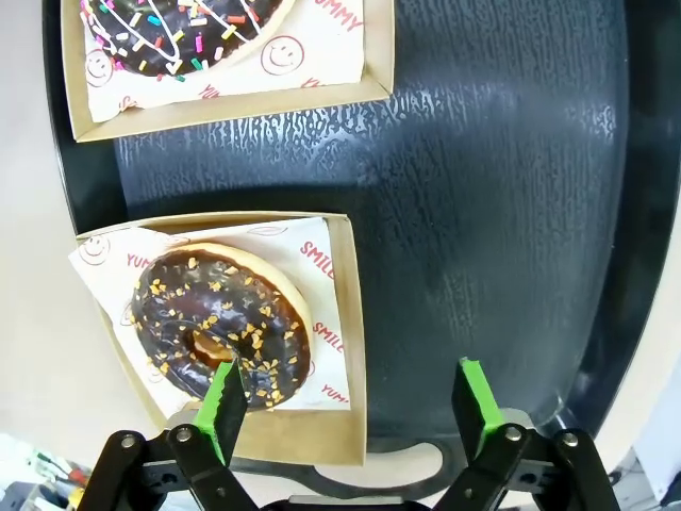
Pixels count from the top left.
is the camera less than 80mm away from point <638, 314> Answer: no
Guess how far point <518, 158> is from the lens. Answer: 153mm
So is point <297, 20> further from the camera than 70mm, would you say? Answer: yes
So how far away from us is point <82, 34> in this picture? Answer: 112mm
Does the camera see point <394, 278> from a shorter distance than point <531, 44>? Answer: no
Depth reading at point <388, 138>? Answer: 155mm
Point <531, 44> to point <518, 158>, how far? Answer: 52mm
